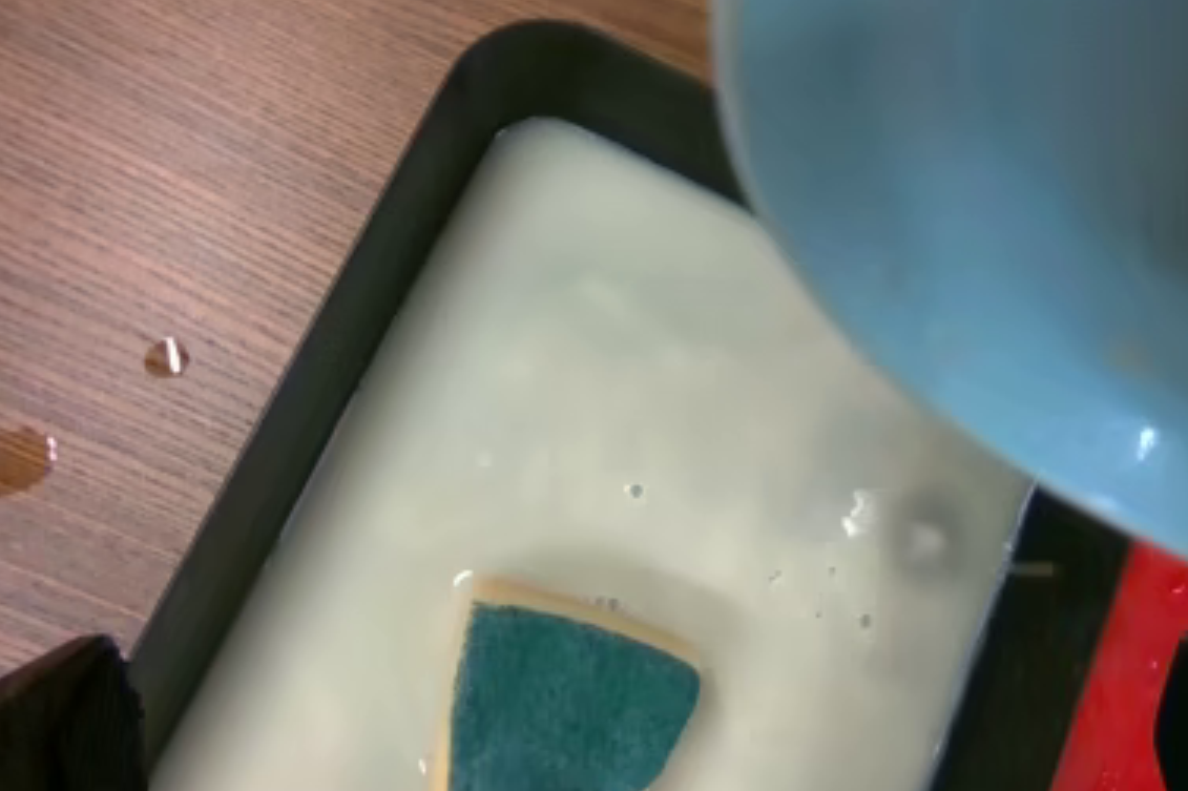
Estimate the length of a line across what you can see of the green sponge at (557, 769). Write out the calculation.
Actual size: about 4.7 cm
Endpoints: (451, 745), (645, 790)
Apparent size = sqrt((645 - 451)^2 + (790 - 745)^2) = 199 px
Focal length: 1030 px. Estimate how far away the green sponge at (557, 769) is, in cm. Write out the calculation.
Depth = focal length * actual size / apparent size = 1030 * 4.7 / 199 = 24.3 cm
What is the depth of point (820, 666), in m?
0.25
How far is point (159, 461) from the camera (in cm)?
24.8
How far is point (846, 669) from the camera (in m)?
0.26
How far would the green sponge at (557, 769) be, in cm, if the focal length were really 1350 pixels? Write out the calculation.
Depth = focal length * actual size / apparent size = 1350 * 4.7 / 199 = 31.9 cm
